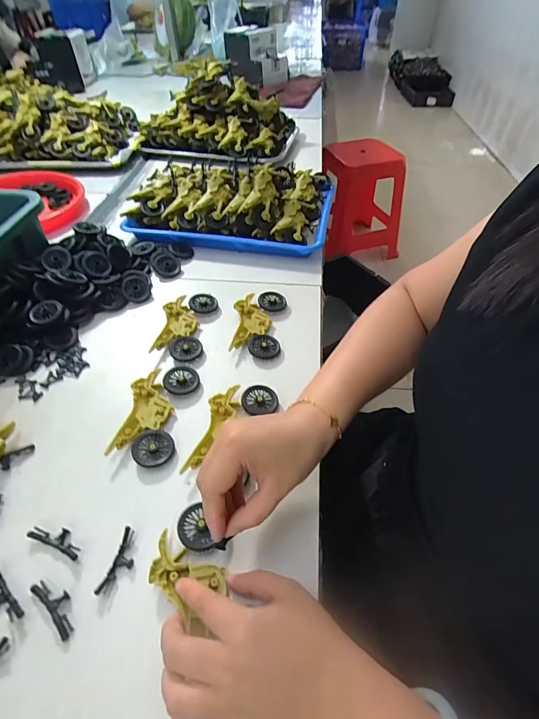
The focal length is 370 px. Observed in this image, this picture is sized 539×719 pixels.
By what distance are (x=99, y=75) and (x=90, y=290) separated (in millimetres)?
1215

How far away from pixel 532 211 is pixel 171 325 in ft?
1.226

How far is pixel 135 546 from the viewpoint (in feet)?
0.982

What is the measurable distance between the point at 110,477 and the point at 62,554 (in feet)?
0.225

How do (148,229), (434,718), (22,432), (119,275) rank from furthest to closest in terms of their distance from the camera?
(148,229), (119,275), (22,432), (434,718)

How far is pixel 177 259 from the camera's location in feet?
1.888

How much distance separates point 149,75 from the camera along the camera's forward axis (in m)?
1.288

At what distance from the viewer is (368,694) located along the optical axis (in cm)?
21.6

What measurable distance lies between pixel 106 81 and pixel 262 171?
44.46 inches

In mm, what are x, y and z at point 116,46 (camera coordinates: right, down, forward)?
(-501, -1026, 1221)

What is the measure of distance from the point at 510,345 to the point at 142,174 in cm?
85.0

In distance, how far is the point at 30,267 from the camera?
47.6 cm

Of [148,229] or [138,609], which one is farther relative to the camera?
[148,229]

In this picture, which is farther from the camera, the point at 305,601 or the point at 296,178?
the point at 296,178

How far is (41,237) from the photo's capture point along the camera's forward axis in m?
0.527

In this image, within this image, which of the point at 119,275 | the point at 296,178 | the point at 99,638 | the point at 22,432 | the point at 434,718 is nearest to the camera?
the point at 434,718

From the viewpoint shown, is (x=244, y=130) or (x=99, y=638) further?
(x=244, y=130)

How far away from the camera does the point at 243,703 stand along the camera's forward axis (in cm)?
20.9

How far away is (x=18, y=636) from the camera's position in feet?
0.846

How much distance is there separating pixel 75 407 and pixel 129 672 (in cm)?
24.5

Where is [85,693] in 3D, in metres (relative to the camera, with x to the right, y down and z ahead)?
(-0.120, 0.216, 0.241)

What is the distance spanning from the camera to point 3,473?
1.122 feet

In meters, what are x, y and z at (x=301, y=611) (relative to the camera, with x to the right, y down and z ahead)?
(0.021, 0.161, 0.238)
